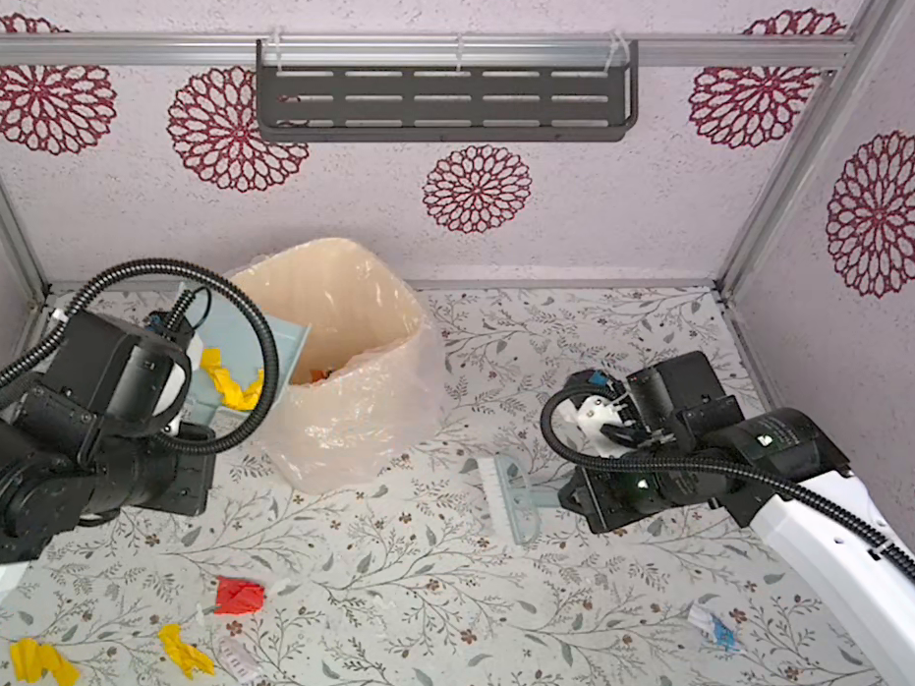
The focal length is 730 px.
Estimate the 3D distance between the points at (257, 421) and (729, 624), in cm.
71.5
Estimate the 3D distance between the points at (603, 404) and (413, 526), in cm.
35.8
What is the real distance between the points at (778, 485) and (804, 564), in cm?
5.6
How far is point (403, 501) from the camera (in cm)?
99.2
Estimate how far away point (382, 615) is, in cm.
88.8
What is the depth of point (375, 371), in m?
0.78
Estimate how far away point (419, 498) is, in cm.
99.3
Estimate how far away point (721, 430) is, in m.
0.53
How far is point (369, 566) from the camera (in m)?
0.93
